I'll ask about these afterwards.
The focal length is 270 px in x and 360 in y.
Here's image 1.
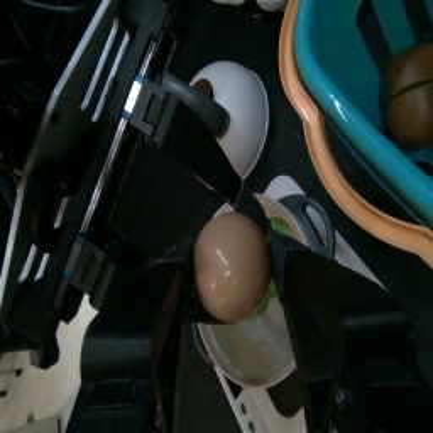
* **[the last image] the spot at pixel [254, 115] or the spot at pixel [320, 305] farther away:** spot at pixel [254, 115]
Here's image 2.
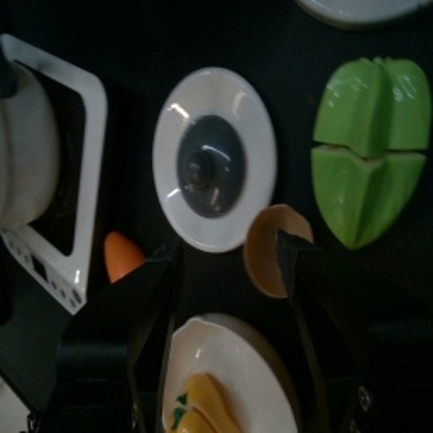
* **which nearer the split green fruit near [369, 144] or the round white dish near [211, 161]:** split green fruit
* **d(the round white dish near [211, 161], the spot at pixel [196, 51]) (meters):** 0.063
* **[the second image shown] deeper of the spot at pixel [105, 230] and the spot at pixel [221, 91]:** spot at pixel [105, 230]
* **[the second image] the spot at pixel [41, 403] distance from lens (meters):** 0.347
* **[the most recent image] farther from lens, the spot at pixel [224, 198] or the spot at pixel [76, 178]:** spot at pixel [76, 178]
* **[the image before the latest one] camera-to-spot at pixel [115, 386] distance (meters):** 0.071
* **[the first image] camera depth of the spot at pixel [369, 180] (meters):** 0.238
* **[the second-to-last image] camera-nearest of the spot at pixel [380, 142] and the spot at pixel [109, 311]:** spot at pixel [109, 311]
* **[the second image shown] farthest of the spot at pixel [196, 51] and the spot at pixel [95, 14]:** spot at pixel [95, 14]
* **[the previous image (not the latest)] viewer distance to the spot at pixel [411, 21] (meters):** 0.180
